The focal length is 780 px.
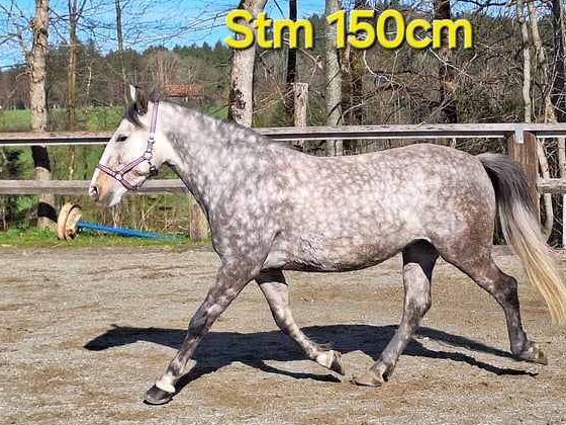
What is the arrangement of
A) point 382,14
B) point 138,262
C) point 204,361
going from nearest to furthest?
point 204,361 → point 138,262 → point 382,14

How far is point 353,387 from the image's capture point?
4.26 metres

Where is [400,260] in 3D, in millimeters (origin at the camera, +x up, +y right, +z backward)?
(-546, 1338, -8799)

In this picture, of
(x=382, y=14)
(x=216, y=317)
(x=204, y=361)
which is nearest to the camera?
(x=216, y=317)

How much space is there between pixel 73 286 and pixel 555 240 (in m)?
11.5

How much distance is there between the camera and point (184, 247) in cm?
975

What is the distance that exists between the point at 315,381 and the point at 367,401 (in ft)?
1.65

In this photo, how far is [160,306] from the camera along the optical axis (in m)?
6.73

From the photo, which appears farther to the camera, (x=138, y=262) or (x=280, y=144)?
(x=138, y=262)

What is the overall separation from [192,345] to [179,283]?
12.0ft

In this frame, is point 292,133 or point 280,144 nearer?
point 280,144

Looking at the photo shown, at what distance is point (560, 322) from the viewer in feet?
14.5

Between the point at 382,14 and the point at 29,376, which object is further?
the point at 382,14

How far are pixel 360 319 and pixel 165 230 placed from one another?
893cm

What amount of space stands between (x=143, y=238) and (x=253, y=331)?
6.02 metres

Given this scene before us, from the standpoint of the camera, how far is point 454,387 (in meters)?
4.17

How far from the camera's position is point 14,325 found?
614cm

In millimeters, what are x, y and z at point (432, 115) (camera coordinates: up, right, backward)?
(1873, 2892, -14939)

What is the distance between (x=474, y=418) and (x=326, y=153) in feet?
30.6

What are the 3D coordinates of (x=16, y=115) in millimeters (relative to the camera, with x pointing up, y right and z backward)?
(2395, -6583, -19596)

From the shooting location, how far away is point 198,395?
4.18 meters

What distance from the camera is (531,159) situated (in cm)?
832

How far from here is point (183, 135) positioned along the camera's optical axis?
428 centimetres
